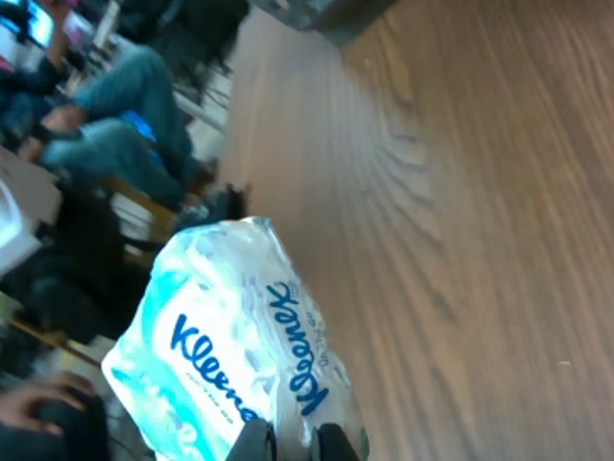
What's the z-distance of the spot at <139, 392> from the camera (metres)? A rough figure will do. 0.12m
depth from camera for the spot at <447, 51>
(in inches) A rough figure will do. 16in
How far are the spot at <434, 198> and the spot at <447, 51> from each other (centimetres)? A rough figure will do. 13cm
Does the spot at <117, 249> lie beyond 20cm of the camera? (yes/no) Yes
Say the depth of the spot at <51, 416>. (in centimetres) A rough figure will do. 90cm
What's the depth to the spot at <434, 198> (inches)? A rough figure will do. 13in
